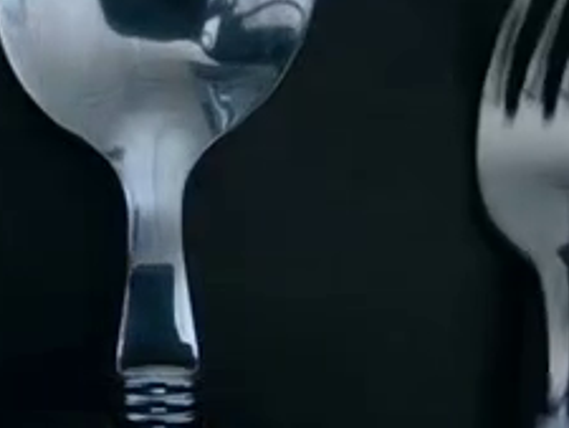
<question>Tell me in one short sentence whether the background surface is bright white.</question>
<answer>No, the background is dark.</answer>
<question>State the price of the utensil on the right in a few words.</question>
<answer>Can't tell from the photo.</answer>
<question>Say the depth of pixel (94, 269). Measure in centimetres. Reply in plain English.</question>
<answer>Seen from the camera, pixel (94, 269) lies at a depth of 11.6 cm.</answer>
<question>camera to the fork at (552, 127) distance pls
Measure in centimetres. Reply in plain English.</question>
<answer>In camera coordinates, the fork at (552, 127) has a depth of 14.2 cm.</answer>
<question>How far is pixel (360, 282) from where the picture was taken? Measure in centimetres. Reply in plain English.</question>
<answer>The depth of pixel (360, 282) is 13.1 cm.</answer>
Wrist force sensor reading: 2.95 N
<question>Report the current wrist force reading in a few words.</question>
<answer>It is 2.95 N.</answer>
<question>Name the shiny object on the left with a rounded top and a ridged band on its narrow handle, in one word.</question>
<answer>Spoon</answer>
